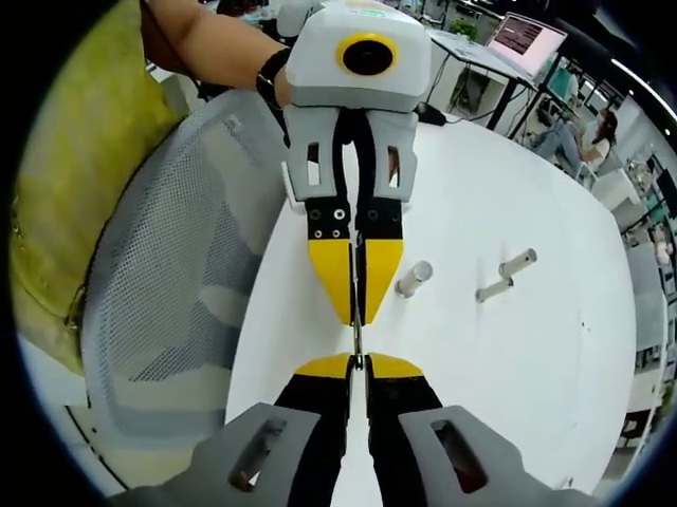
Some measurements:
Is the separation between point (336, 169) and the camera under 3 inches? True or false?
False.
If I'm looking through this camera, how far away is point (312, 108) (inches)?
4.3
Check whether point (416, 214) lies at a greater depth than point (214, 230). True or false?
True.
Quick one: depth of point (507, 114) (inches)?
49.4
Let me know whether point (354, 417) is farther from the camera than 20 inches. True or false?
False.
